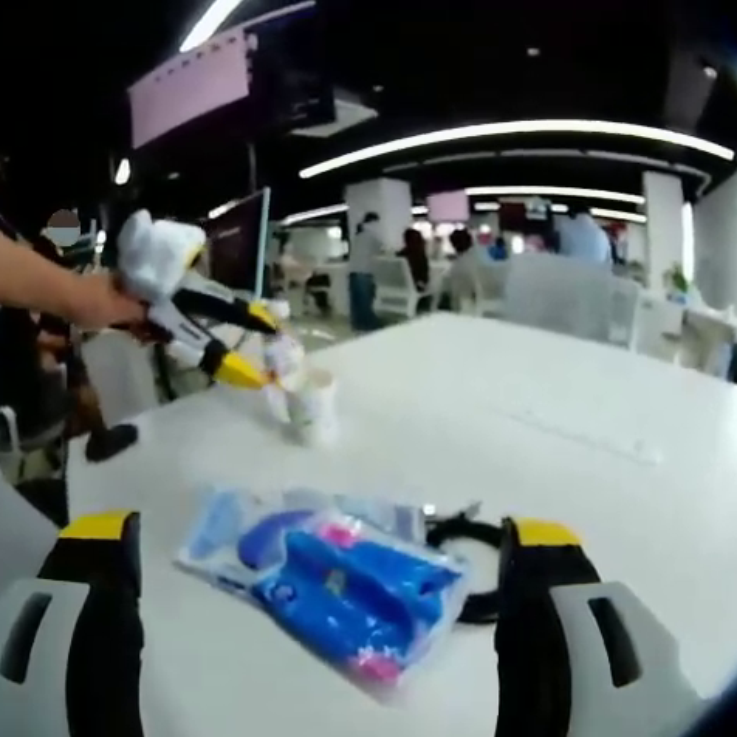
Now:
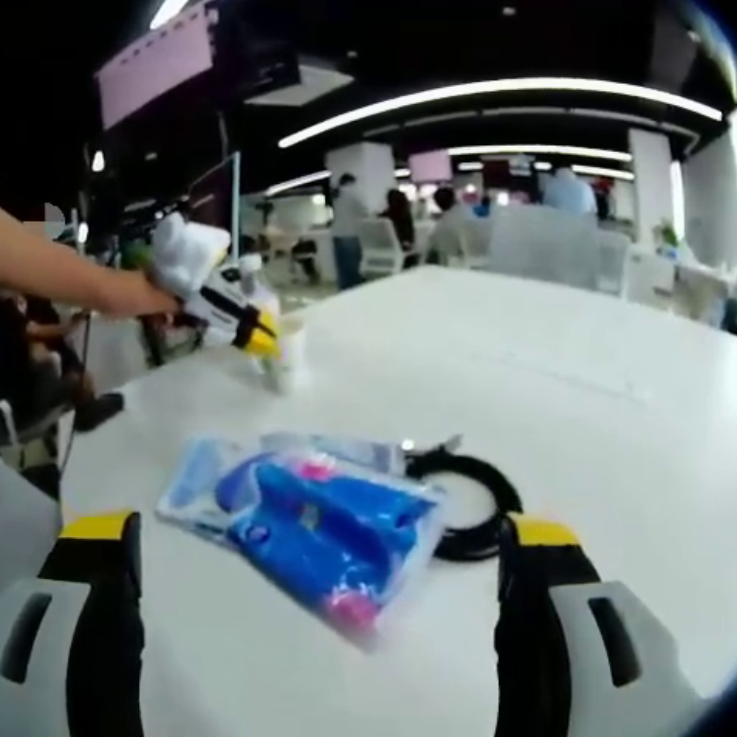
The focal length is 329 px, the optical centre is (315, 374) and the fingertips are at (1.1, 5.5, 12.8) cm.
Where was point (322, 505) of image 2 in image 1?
[349, 572]
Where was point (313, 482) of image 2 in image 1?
[340, 547]
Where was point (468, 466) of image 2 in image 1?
[486, 533]
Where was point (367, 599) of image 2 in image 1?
[391, 661]
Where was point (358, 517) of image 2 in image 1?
[385, 586]
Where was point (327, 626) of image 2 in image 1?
[352, 684]
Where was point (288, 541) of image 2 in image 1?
[314, 602]
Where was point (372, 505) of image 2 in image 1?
[397, 572]
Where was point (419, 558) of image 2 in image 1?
[443, 626]
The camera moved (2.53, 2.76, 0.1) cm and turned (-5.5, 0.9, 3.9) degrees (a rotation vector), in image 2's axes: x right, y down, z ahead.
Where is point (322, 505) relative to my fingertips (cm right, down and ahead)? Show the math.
Match in image 1: (349, 572)
Lens distortion: too large to triangulate
Depth by eye ≈ 20.7 cm
Right of the camera ≈ 0.5 cm
Down from the camera ≈ 8.8 cm
Offset = (right, down, depth) - fingertips = (0.5, 8.8, 20.7) - (1.1, 5.5, 12.8) = (-0.6, 3.3, 7.9) cm
Between the fingers? no
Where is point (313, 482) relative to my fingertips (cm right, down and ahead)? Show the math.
Match in image 1: (340, 547)
Lens distortion: too large to triangulate
Depth by eye ≈ 22.2 cm
Right of the camera ≈ -0.1 cm
Down from the camera ≈ 7.6 cm
Offset = (right, down, depth) - fingertips = (-0.1, 7.6, 22.2) - (1.1, 5.5, 12.8) = (-1.2, 2.1, 9.4) cm
Between the fingers? no
